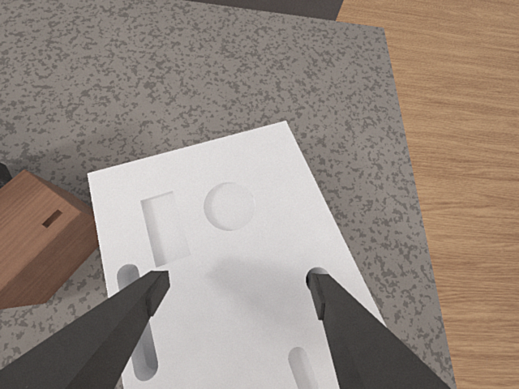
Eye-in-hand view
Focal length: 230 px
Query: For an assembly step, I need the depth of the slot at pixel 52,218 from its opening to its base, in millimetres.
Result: 4
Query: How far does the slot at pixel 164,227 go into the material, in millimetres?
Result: 4
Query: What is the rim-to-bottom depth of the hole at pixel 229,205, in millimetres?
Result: 3
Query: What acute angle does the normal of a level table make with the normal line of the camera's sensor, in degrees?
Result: 21
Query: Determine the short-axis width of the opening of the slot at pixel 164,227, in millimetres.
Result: 19
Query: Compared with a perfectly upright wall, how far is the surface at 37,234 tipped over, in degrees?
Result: 90
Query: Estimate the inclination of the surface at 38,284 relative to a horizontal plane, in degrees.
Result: 90
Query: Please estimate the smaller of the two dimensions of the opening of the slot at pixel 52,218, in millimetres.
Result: 4
